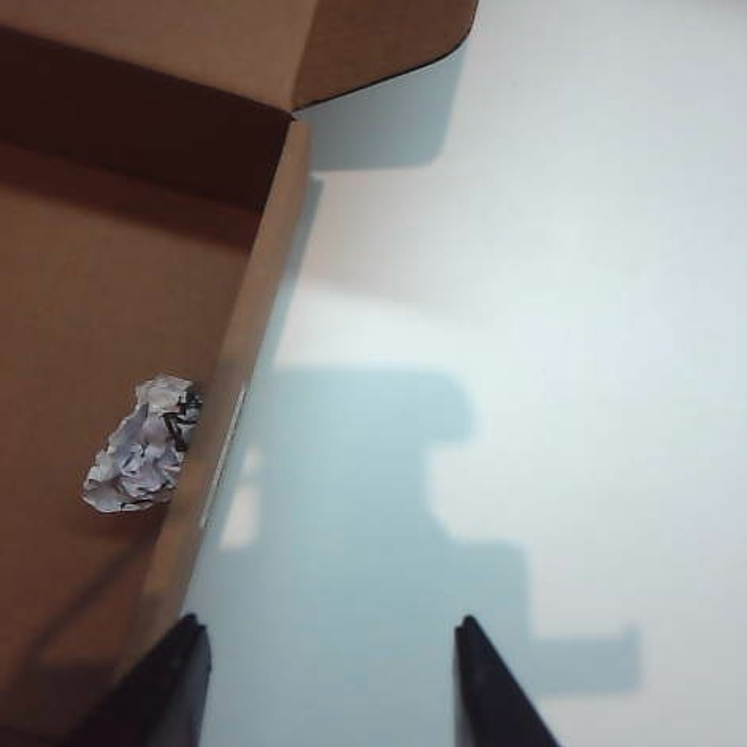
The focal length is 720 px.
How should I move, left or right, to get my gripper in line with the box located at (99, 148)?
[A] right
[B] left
[B] left
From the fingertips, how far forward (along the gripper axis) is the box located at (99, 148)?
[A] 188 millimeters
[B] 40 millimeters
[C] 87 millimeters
[A] 188 millimeters
